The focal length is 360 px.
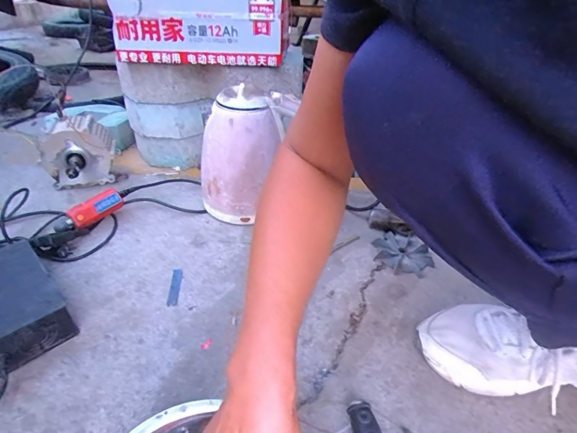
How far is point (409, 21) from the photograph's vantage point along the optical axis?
158 mm

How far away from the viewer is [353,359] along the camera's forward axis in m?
0.440

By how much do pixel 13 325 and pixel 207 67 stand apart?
54.9 centimetres

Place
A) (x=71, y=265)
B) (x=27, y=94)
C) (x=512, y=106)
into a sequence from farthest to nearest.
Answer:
(x=27, y=94)
(x=71, y=265)
(x=512, y=106)

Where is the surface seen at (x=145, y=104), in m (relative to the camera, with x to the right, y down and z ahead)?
(-0.295, -0.230, 0.722)

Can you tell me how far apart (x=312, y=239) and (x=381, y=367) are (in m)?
0.214

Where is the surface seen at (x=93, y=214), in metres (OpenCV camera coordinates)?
(-0.334, -0.003, 0.595)

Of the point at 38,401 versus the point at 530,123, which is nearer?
the point at 530,123

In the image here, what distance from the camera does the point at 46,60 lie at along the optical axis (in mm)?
1487

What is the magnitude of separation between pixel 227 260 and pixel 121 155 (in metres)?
0.463

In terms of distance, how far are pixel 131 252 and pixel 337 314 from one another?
13.21 inches

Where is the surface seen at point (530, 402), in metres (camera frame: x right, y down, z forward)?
(0.265, 0.204, 0.409)

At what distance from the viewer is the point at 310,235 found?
0.317 metres

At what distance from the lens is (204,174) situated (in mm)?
613

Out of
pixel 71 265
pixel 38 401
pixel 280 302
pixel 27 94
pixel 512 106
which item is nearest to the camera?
pixel 512 106

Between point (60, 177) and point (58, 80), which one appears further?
point (58, 80)

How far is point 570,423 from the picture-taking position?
0.397 meters

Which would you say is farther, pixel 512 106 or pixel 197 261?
pixel 197 261

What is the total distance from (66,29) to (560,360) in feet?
7.936

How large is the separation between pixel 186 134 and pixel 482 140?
27.28 inches

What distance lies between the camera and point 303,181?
0.327m

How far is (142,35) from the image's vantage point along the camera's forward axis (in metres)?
0.640

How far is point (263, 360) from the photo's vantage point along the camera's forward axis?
25.8 centimetres
